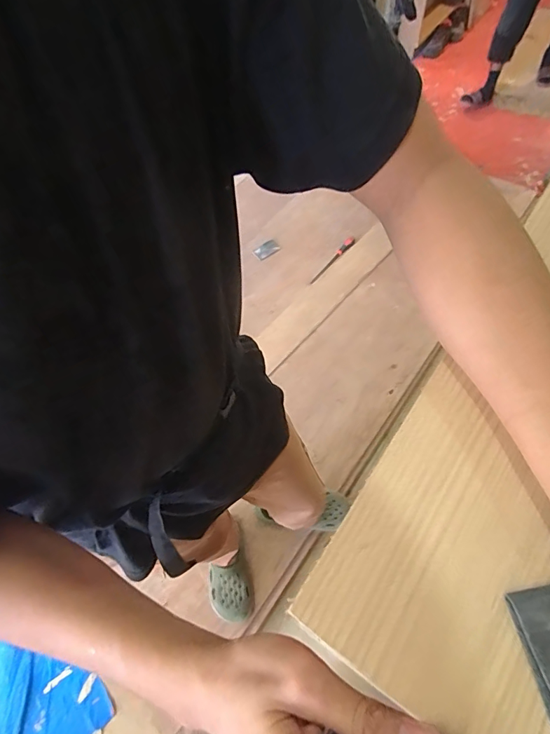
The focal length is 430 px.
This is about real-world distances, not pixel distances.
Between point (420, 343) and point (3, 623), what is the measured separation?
1.477 meters

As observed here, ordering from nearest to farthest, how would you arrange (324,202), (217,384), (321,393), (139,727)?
1. (217,384)
2. (139,727)
3. (321,393)
4. (324,202)

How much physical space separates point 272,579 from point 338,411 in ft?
1.876

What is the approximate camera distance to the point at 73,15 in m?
0.165

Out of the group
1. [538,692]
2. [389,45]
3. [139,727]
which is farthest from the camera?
[139,727]

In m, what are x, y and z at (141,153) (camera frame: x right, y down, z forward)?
(-0.063, -0.100, 0.207)

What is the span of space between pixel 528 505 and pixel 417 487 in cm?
5.4

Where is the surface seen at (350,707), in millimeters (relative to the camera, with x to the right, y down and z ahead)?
(32, 142, 177)

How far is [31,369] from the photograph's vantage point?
22.7cm

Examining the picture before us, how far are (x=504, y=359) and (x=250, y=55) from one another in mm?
197

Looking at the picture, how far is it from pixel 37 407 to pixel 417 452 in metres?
0.214

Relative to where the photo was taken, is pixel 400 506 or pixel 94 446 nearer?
pixel 400 506

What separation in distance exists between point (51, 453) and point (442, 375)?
0.255 metres

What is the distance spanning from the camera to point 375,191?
10.66 inches

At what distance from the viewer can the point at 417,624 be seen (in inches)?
7.52

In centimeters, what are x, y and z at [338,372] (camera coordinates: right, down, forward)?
(23.1, 2.1, 156.0)

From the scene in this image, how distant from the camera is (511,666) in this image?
180 millimetres

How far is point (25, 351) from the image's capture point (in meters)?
0.218

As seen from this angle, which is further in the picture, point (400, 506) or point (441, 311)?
point (441, 311)

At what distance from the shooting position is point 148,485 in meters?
0.409

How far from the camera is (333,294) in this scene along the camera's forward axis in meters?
1.758

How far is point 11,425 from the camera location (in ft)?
0.789

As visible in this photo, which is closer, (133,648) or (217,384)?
(133,648)
